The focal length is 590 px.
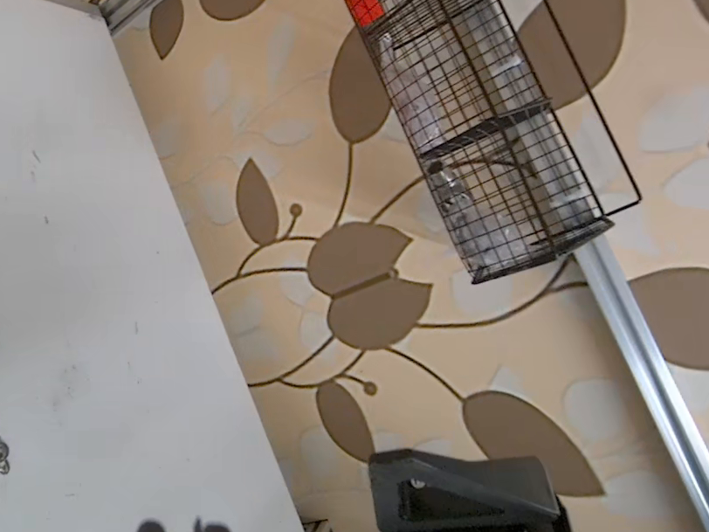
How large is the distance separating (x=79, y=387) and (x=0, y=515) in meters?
0.126

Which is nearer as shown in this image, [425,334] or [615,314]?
[615,314]

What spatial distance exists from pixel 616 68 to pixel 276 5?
379 mm

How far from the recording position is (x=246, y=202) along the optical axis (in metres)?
0.790

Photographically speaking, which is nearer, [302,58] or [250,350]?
[302,58]

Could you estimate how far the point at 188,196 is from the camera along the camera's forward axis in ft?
2.648

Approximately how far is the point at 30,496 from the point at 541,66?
2.033 feet

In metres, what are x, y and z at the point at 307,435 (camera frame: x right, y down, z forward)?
(-0.071, 0.212, 0.815)

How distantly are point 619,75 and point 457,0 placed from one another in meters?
0.171

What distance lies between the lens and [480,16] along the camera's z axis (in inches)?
26.00

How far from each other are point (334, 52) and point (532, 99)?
0.228 metres

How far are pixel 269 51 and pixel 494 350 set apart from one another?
1.433 ft

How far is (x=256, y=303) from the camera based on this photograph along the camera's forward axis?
807 mm

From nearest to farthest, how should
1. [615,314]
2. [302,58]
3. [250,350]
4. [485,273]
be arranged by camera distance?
[485,273], [615,314], [302,58], [250,350]

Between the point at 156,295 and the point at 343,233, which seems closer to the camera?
the point at 156,295

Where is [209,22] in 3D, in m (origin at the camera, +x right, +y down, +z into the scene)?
(-0.198, -0.315, 0.766)

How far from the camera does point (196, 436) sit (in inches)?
24.25

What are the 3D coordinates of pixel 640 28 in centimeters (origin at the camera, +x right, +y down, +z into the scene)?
(26.5, -22.1, 66.1)

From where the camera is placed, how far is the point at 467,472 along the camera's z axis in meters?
0.225

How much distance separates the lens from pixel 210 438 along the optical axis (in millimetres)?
639

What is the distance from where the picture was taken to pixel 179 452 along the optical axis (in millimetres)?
581

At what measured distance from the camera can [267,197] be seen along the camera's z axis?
782 mm

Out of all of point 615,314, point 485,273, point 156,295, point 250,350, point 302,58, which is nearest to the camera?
point 485,273
